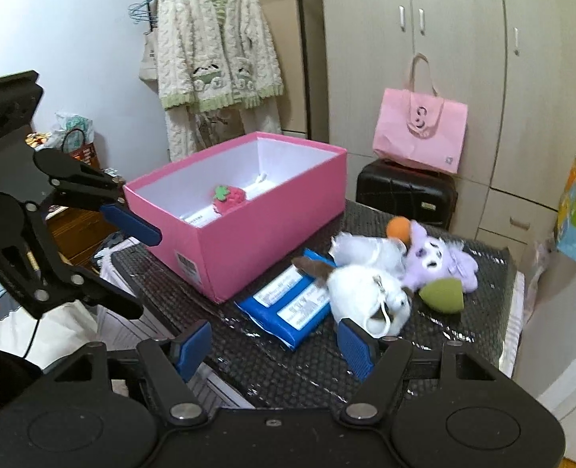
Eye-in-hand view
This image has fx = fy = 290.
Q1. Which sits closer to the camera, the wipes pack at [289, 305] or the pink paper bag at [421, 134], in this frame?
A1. The wipes pack.

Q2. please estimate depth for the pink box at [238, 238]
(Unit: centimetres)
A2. 32.1 cm.

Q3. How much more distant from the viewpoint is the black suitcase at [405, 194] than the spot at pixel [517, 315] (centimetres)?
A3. 64.8 cm.

